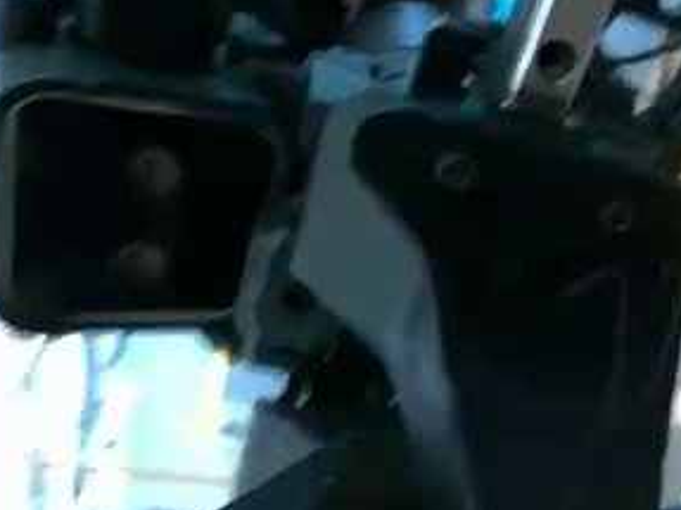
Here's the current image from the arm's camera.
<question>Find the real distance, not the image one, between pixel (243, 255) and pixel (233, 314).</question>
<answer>1.0 centimeters.</answer>
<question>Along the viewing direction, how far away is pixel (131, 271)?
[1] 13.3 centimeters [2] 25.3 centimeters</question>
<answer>1</answer>
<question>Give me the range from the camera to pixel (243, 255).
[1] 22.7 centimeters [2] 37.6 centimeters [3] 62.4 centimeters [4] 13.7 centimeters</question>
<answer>4</answer>
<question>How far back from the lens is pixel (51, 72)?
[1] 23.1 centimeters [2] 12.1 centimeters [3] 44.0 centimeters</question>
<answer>2</answer>
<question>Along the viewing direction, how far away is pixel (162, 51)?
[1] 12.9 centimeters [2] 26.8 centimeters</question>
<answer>1</answer>
